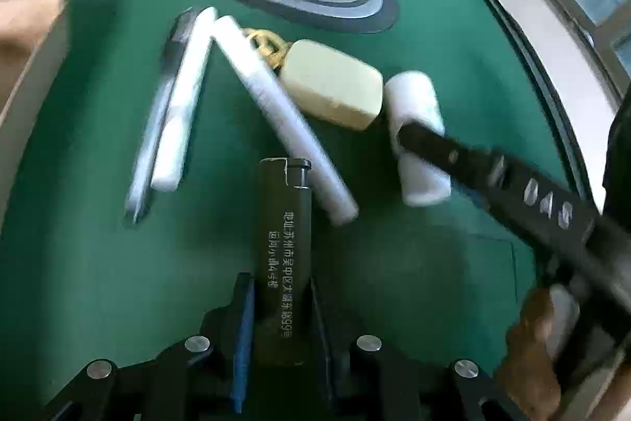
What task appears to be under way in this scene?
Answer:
Grasping a small object
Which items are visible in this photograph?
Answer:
A lighter, several pen-like sticks, a rounded case, a gold-coloured ring-like item, a white cylinder and black gripper parts are visible.
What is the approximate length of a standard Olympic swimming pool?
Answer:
50 metres
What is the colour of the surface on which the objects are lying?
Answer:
The surface is green.
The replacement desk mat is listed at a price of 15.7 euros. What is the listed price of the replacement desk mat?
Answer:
15.7 euros
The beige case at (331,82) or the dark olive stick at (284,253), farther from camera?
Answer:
the beige case
